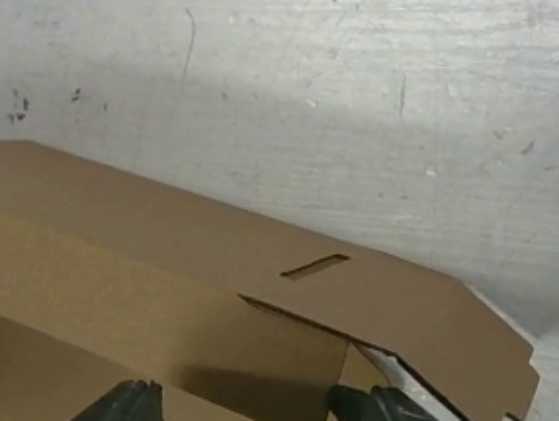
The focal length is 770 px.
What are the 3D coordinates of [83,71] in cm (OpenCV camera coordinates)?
(-6.5, -4.5, 25.5)

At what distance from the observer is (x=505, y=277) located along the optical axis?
8.17 inches

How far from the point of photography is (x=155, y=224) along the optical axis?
0.192m

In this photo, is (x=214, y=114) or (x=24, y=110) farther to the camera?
(x=24, y=110)

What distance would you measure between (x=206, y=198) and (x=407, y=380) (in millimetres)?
82

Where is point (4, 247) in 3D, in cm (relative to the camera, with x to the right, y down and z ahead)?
(-6.2, 0.8, 17.3)

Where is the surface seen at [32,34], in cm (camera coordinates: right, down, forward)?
(-8.3, -5.9, 26.1)

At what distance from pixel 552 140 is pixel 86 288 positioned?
0.394 feet

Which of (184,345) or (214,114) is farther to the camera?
(214,114)

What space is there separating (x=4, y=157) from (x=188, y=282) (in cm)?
10.4

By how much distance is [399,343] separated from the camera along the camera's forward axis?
147 mm

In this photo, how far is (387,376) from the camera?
211 millimetres

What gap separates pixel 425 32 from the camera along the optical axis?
0.207m

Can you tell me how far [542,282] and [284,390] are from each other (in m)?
0.089

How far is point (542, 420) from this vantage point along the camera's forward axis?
0.209 meters

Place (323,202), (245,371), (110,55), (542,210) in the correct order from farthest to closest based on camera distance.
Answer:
(110,55)
(323,202)
(542,210)
(245,371)

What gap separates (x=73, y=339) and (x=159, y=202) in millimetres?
61

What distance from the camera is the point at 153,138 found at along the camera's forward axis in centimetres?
24.7

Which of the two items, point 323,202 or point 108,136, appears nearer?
point 323,202

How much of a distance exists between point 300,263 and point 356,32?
0.230 feet

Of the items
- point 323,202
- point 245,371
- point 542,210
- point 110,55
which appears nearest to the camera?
point 245,371

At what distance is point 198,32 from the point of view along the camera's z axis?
0.771ft

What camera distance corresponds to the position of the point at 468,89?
0.671ft
